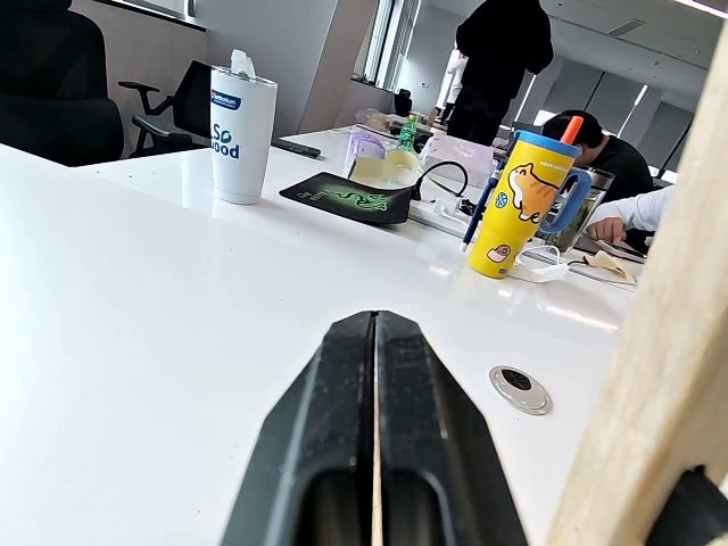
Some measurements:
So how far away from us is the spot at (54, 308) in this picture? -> Approx. 0.253 m
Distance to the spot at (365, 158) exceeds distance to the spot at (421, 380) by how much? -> Approx. 0.815 m
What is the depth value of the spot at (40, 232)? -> Approx. 0.326 m
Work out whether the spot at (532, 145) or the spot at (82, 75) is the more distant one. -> The spot at (82, 75)
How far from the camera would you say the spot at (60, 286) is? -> Approx. 0.274 m
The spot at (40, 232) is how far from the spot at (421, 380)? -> Approx. 0.423 m
